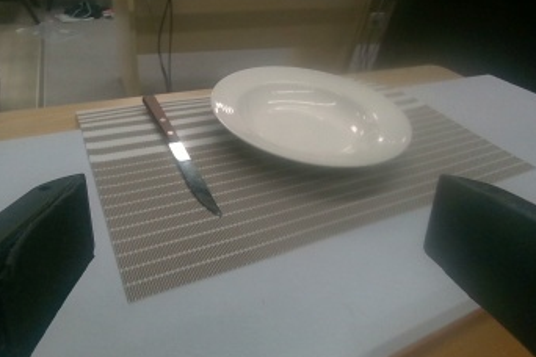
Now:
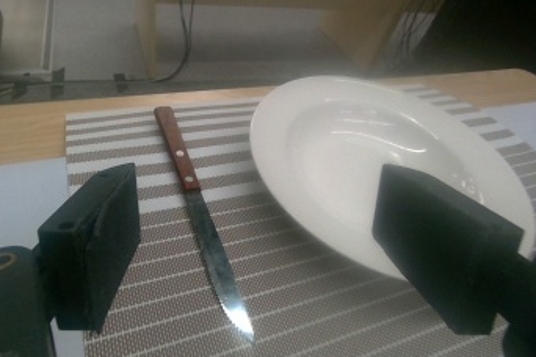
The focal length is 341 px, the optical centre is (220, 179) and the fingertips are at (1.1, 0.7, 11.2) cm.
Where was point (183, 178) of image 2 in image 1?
[166, 133]
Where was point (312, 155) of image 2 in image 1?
[262, 116]
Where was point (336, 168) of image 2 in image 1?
[280, 122]
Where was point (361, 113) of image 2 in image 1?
[296, 88]
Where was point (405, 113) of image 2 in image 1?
[328, 86]
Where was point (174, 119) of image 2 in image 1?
[157, 102]
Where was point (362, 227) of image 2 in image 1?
[297, 147]
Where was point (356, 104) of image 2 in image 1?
[294, 83]
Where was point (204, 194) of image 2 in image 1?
[183, 143]
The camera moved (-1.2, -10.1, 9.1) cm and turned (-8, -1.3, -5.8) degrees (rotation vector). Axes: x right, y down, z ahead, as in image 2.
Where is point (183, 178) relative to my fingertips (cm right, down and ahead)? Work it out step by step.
Match in image 1: (166, 133)
Lens distortion: small
With the camera's turn undone = (166, 133) rotated by (8, 1.3, 5.8) degrees = (180, 79)
Disparity in y = 79 - 178 = -99 px
Pixels from centre = 79 - 179 = -100 px
Depth = (focal length * move down - pixels from centre * move ahead) / disparity = (341 * (-10.1) - (-100) * 9.1) / (-99) = (-3444.1 - (-910)) / (-99) = -2534.1 / (-99) = 25.6 cm
Right of the camera = (x - centre x) * depth / focal length = (183 - 220) * 25.6 / 341 = -2.8 cm
Down from the camera = (y - centre y) * depth / focal length = (178 - 179) * 25.6 / 341 = -0.1 cm
From the fingertips = (right, down, depth) - fingertips = (-2.8, -0.1, 25.6) - (1.1, 0.7, 11.2) = (-3.9, -0.8, 14.4) cm
Between the fingers? no
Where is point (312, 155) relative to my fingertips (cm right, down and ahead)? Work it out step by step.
Match in image 1: (262, 116)
Lens distortion: small
With the camera's turn undone = (262, 116) rotated by (8, 1.3, 5.8) degrees = (280, 70)
Disparity in y = 70 - 155 = -85 px
Pixels from centre = 70 - 179 = -109 px
Depth = (focal length * move down - pixels from centre * move ahead) / disparity = (341 * (-10.1) - (-109) * 9.1) / (-85) = (-3444.1 - (-991.9)) / (-85) = -2452.2 / (-85) = 28.8 cm
Right of the camera = (x - centre x) * depth / focal length = (312 - 220) * 28.8 / 341 = 7.8 cm
Down from the camera = (y - centre y) * depth / focal length = (155 - 179) * 28.8 / 341 = -2.0 cm
From the fingertips = (right, down, depth) - fingertips = (7.8, -2.0, 28.8) - (1.1, 0.7, 11.2) = (6.7, -2.7, 17.6) cm
Between the fingers? no
